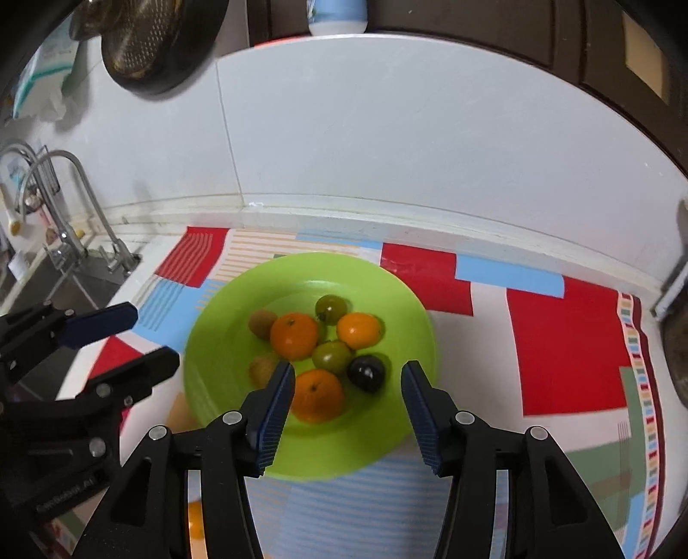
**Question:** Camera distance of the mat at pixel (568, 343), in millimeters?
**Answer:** about 214 mm

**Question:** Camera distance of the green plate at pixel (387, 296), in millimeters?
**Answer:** about 245 mm

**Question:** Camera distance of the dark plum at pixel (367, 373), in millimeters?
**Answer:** about 183 mm

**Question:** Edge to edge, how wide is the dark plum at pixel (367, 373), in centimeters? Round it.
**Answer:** about 3 cm

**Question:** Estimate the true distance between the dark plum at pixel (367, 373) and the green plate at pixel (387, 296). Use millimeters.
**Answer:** about 86 mm

